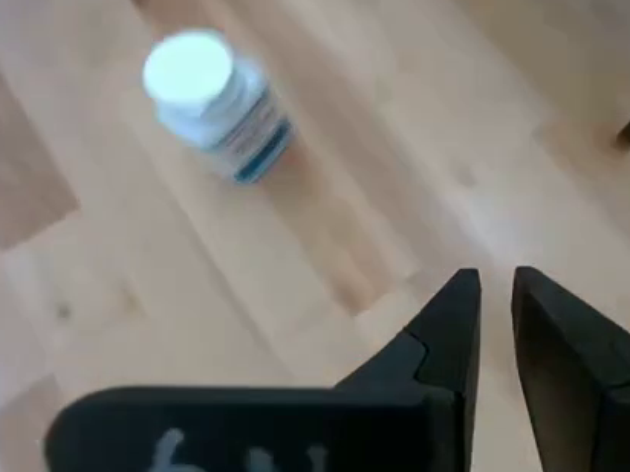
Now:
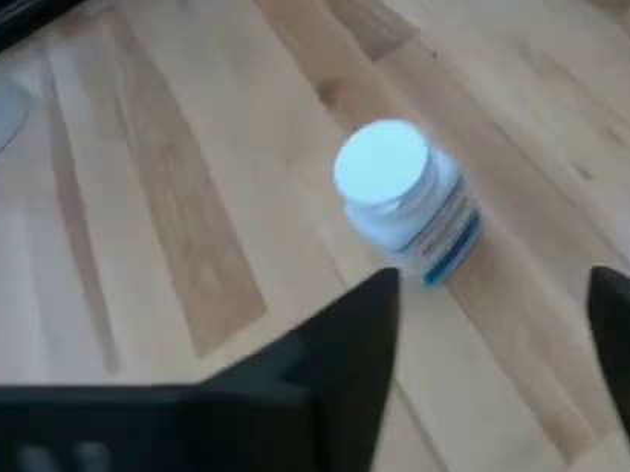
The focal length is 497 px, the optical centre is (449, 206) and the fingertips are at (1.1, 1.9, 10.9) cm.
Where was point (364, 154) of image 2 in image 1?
[173, 66]
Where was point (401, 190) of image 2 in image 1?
[207, 98]
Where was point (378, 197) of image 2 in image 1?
[186, 103]
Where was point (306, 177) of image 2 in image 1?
[113, 76]
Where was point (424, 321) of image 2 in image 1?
[237, 215]
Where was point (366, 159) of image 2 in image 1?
[174, 68]
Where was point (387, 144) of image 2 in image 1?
[194, 56]
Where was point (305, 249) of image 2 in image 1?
[116, 146]
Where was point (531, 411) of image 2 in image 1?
[324, 284]
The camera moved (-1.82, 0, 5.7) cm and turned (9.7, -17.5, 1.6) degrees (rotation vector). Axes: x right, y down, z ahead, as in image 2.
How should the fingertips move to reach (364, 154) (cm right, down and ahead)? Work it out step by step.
Match in image 1: (173, 66)
Lens distortion: small, but the point shifts too little to triangulate reliably
Estimated depth ≈ 19.9 cm
Right of the camera = (x - centre x) · depth / focal length = (364 - 449) · 19.9 / 497 = -3.4 cm
Down from the camera = (y - centre y) · depth / focal length = (154 - 206) · 19.9 / 497 = -2.1 cm
Offset = (right, down, depth) - fingertips = (-3.4, -2.1, 19.9) - (1.1, 1.9, 10.9) = (-4.5, -4.0, 9.0) cm
Between the fingers? no
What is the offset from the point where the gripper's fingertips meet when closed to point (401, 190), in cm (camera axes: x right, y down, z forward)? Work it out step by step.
Match in image 1: (207, 98)
Lens distortion: small, but the point shifts too little to triangulate reliably
Estimated depth ≈ 18.9 cm
Right of the camera = (x - centre x) · depth / focal length = (401 - 449) · 18.9 / 497 = -1.8 cm
Down from the camera = (y - centre y) · depth / focal length = (190 - 206) · 18.9 / 497 = -0.6 cm
Offset = (right, down, depth) - fingertips = (-1.8, -0.6, 18.9) - (1.1, 1.9, 10.9) = (-2.9, -2.5, 8.0) cm
Between the fingers? no
